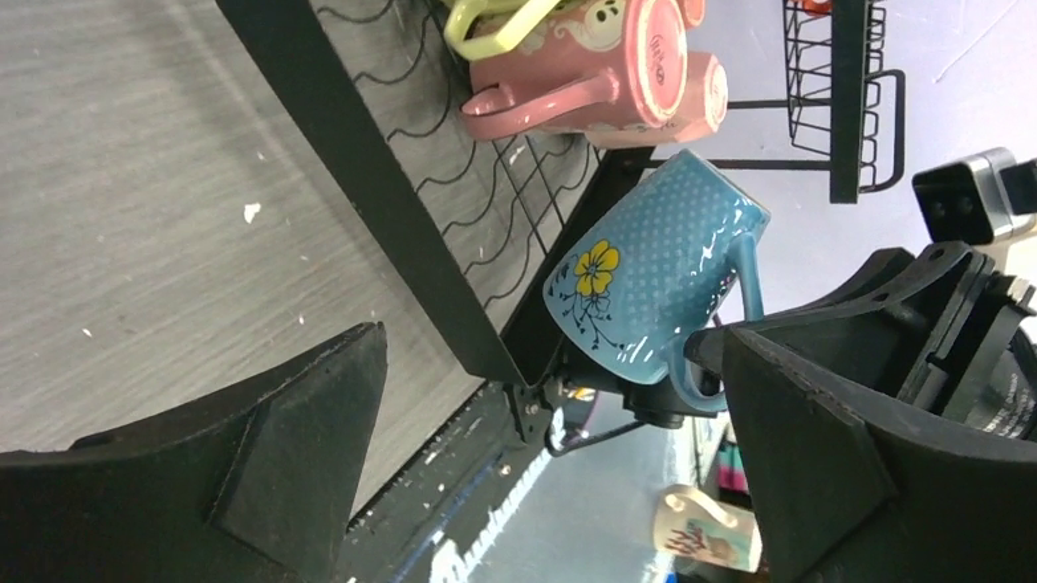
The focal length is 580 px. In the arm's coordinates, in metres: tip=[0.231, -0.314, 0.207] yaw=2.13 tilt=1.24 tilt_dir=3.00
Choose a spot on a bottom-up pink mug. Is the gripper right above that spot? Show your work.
Bottom-up pink mug: at (696, 119)
Going straight down, the gripper lands at: (155, 297)
Offset right in the picture ≈ 0.337 m
Offset up in the picture ≈ 0.117 m
Picture right, in the arm's axes = (cos(yaw), sin(yaw)) = (cos(2.13), sin(2.13)) = (-0.531, 0.848)
Picture up, in the arm's axes = (-sin(yaw), cos(yaw)) = (-0.848, -0.531)
Move = offset right * picture right + offset up * picture up = 0.337 * (-0.531, 0.848) + 0.117 * (-0.848, -0.531) = (-0.278, 0.224) m
Target = tip + move = (0.231, -0.314) + (-0.278, 0.224) = (-0.047, -0.090) m
Distance to move = sqrt((-0.278)^2 + 0.224^2) = 0.357 m
Lined up (within 0.02 m)? 0.357 >= 0.02, so no
